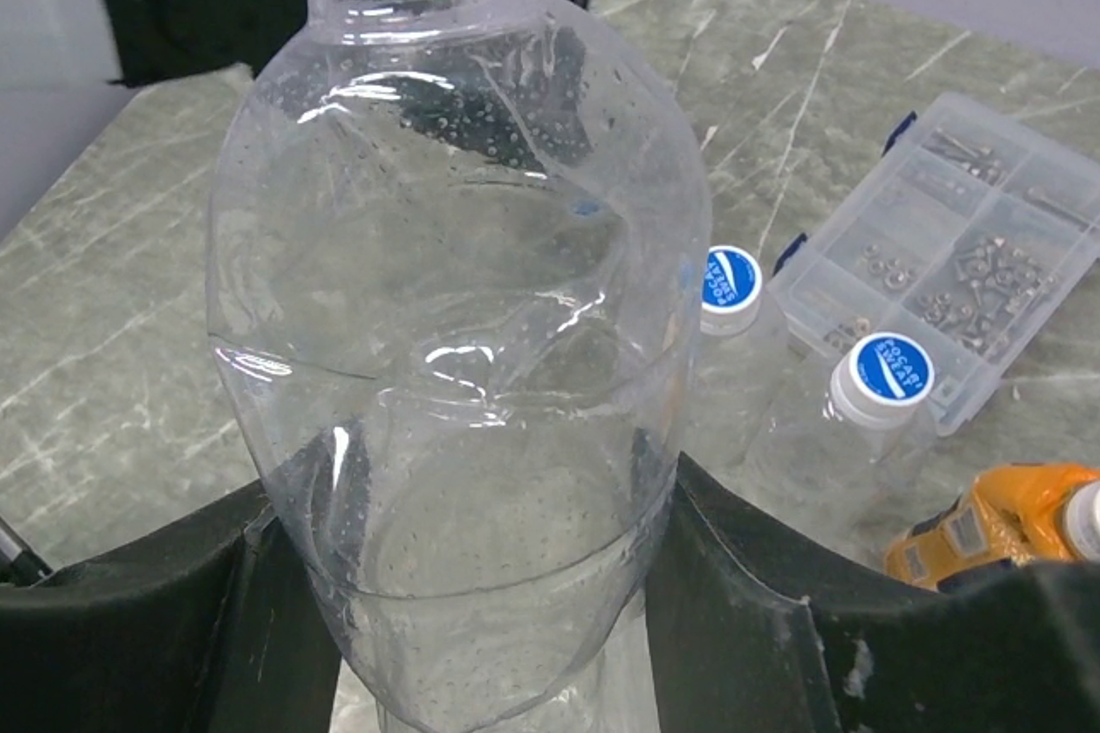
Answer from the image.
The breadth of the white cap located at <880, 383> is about 36 mm.
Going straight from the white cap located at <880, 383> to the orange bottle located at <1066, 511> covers 71 mm.
